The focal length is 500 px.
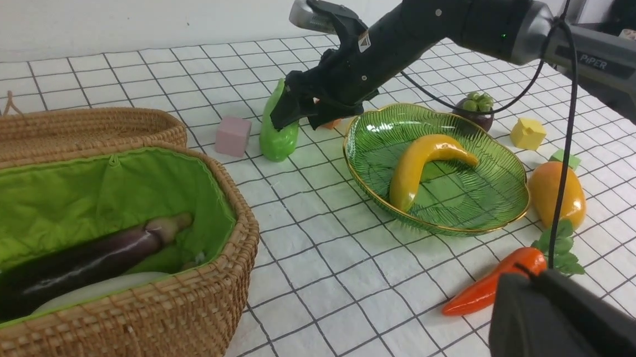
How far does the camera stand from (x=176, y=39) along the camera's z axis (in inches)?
31.45

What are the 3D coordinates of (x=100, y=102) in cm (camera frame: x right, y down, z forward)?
(-28.5, -10.0, 67.3)

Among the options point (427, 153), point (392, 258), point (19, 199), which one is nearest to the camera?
point (19, 199)

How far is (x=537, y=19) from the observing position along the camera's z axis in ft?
1.482

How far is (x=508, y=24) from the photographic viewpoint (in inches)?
18.00

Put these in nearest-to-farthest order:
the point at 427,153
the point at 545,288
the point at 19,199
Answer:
the point at 545,288
the point at 19,199
the point at 427,153

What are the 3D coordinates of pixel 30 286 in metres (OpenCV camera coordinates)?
(-0.223, 0.085, 0.399)

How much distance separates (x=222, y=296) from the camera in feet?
1.177

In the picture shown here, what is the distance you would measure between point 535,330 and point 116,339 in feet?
0.978

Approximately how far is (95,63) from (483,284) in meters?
0.607

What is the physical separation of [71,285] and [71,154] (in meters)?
0.105

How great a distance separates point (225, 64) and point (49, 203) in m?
0.445

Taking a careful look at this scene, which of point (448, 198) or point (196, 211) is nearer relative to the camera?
point (196, 211)

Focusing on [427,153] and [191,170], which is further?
[427,153]

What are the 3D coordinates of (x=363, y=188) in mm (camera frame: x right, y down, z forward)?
(54, 12, 588)

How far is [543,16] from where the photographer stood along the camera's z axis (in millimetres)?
454

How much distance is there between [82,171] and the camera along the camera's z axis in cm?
41.6

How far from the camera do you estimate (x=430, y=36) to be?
49.8 centimetres

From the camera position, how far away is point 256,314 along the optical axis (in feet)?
1.565

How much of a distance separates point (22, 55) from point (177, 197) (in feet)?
1.353

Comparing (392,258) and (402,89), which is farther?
(402,89)

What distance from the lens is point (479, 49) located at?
0.489m

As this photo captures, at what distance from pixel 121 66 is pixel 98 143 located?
351 mm
